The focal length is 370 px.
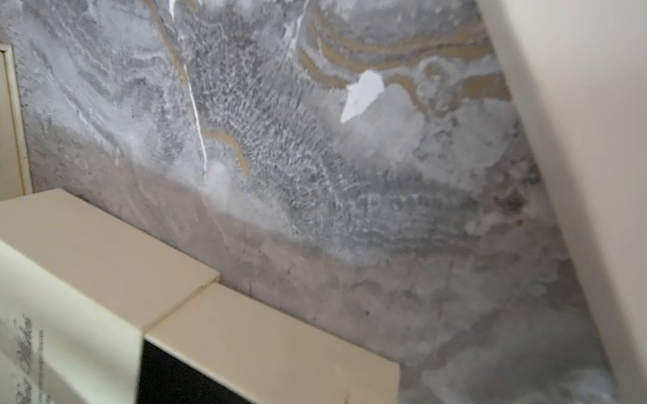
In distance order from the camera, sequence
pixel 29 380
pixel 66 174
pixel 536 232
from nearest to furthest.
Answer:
pixel 536 232, pixel 29 380, pixel 66 174

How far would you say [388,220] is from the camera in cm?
9.5

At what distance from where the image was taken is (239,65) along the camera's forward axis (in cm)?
10.1

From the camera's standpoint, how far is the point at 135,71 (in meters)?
0.114

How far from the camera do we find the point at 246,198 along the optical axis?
108 mm

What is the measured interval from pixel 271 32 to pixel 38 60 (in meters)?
0.101

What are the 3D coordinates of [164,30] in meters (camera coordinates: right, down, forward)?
(-0.048, -0.048, 0.107)

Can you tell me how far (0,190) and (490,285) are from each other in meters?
0.175

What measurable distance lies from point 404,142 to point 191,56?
0.213 ft

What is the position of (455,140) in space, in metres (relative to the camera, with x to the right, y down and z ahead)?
(0.028, -0.013, 0.086)

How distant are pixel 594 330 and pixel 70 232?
0.141m

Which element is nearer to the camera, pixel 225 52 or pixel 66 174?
pixel 225 52

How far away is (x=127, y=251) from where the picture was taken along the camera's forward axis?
0.364 feet

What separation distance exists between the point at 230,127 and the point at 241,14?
2.8 cm

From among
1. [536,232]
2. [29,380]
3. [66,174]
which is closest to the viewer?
[536,232]

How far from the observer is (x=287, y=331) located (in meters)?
0.102

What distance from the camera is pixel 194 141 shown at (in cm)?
11.1

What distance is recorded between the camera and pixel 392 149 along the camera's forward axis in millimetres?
91

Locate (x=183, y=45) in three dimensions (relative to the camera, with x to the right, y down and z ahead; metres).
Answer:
(-0.042, -0.043, 0.106)

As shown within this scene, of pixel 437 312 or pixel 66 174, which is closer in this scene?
pixel 437 312

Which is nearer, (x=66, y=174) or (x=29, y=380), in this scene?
(x=29, y=380)

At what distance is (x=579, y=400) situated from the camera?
3.48 inches

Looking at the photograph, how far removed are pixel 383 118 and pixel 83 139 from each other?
110 mm
